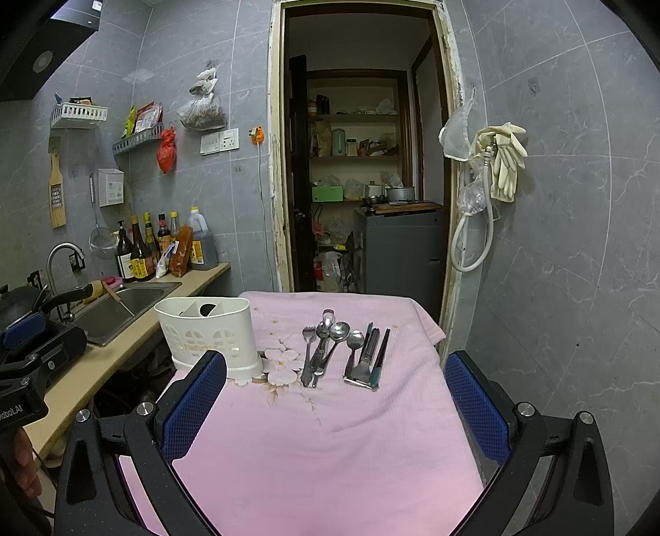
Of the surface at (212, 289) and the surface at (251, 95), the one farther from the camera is the surface at (212, 289).
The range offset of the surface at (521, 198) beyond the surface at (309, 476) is forty-one centimetres.
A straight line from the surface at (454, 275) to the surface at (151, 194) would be one hundred thirty-seven centimetres long.
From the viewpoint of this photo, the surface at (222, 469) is twenty-two centimetres away.
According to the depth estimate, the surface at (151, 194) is ninety-three centimetres from the camera.
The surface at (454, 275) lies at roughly ninety-nine centimetres from the camera.
